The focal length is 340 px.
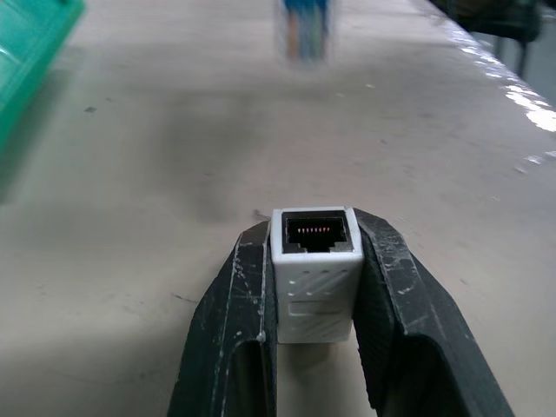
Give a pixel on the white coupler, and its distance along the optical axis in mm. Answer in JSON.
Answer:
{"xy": [314, 270], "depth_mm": 73}

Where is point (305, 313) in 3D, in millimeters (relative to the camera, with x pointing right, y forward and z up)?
(6, 81, -25)

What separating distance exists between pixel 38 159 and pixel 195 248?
77mm

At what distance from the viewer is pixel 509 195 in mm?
131

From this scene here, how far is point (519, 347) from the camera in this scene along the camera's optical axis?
89mm

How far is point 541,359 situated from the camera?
8.7cm

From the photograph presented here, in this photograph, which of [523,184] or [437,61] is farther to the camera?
[437,61]

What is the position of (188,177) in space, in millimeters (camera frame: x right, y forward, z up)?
(-32, 124, 11)

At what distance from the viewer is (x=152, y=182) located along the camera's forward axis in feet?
0.40

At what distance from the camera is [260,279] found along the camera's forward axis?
0.06 m

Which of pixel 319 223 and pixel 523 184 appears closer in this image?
pixel 319 223

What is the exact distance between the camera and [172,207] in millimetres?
114

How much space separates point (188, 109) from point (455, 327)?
13.4cm

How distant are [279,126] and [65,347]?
0.360ft

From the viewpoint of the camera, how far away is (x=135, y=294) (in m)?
0.09

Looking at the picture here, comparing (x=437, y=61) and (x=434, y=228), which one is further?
(x=437, y=61)

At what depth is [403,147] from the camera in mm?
146

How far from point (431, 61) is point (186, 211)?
0.18 meters
